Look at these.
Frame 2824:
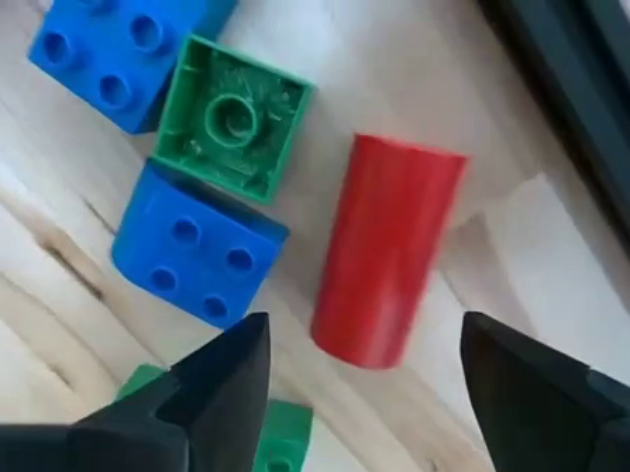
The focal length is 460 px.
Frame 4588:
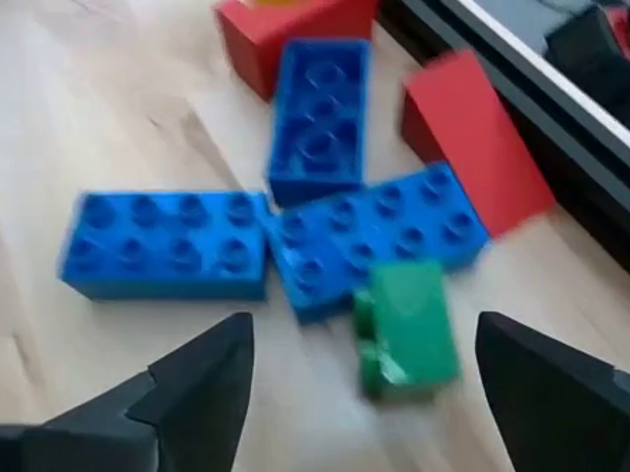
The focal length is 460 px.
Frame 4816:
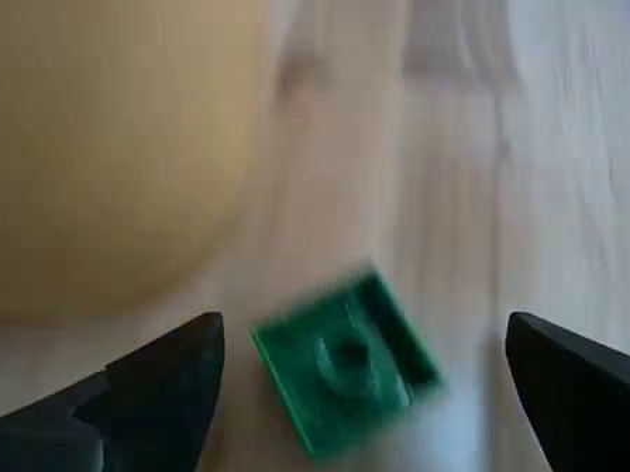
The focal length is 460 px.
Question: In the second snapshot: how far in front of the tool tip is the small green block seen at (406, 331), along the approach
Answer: 0.7 centimetres

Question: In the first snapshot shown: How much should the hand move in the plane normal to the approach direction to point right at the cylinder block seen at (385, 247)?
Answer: 0.5 centimetres right, then 1.8 centimetres up

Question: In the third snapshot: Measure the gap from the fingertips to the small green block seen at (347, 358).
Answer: 1.0 centimetres

